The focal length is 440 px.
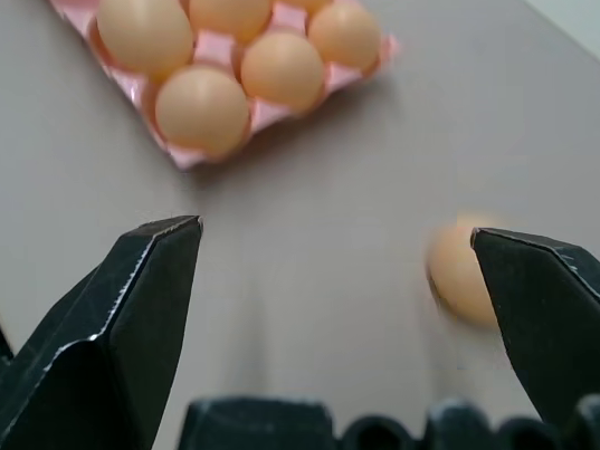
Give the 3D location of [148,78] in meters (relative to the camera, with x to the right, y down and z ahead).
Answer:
(-0.067, -0.065, 0.194)

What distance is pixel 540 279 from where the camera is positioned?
77 millimetres

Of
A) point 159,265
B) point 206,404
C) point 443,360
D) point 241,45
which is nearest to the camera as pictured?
point 206,404

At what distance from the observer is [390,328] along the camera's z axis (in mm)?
179

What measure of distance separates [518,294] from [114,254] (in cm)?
7.3

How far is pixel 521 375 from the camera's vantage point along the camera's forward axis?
83 mm

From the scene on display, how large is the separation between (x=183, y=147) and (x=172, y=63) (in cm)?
4.3

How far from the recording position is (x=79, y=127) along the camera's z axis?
21.1cm

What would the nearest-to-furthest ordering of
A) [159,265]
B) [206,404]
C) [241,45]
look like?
[206,404]
[159,265]
[241,45]

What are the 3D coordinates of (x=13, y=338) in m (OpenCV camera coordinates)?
(-0.104, 0.041, 0.163)

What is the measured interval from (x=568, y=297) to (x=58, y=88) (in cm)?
23.7

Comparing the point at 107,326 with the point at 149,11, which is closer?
the point at 107,326

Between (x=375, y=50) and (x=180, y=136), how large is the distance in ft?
0.36

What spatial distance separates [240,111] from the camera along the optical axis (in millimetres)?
185

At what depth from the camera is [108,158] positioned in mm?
204

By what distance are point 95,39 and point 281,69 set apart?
0.09m

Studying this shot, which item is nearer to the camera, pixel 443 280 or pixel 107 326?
pixel 107 326

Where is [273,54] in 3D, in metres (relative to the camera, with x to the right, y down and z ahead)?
(-0.012, -0.077, 0.196)

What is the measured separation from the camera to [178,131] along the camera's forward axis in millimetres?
180

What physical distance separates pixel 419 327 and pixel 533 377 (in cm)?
10.3

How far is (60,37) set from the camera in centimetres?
23.8

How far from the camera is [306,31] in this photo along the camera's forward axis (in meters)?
0.22

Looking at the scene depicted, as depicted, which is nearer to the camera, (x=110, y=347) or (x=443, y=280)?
(x=110, y=347)
